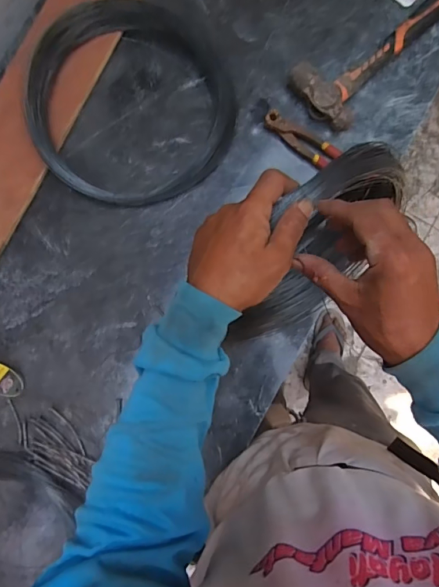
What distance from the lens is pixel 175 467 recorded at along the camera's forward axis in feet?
1.07

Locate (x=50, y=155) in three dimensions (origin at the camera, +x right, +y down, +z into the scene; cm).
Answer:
(-24.5, -20.0, 62.2)

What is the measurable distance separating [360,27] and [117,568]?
0.76 meters

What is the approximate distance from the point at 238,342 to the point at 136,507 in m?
0.31

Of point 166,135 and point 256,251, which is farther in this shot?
point 166,135

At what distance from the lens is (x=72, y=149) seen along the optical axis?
0.64 m

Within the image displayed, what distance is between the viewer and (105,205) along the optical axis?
2.078ft

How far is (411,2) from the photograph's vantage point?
2.094ft

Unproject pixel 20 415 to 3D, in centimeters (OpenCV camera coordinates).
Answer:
(-28.5, 17.5, 60.4)

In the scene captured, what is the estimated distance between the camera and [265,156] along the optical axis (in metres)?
0.63

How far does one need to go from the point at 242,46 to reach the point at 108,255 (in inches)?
14.97

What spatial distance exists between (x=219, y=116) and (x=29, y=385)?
1.577 ft

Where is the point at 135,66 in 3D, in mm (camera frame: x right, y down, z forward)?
(-128, -348, 653)

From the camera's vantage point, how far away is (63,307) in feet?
2.03

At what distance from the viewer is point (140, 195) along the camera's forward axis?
620mm

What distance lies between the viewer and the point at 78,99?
647mm

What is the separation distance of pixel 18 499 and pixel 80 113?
0.57 m

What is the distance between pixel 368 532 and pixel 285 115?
562 mm

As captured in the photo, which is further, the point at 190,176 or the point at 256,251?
the point at 190,176

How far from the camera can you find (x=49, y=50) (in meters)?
0.61

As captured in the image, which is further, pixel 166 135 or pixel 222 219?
pixel 166 135
